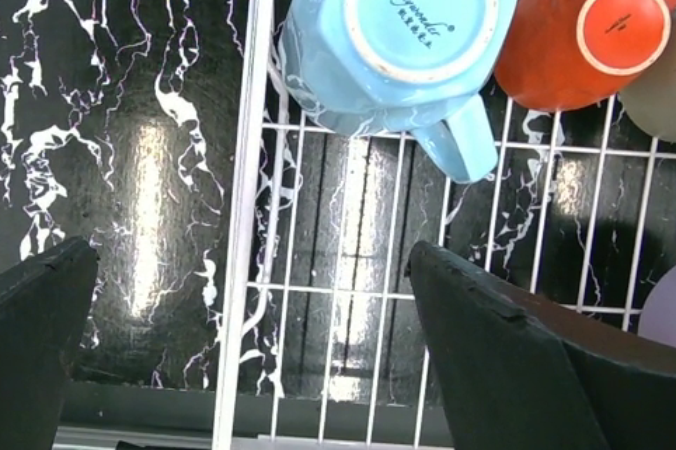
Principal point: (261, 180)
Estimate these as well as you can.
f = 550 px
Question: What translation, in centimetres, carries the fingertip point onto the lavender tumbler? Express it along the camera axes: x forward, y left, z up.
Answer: (14.1, -22.4, -5.0)

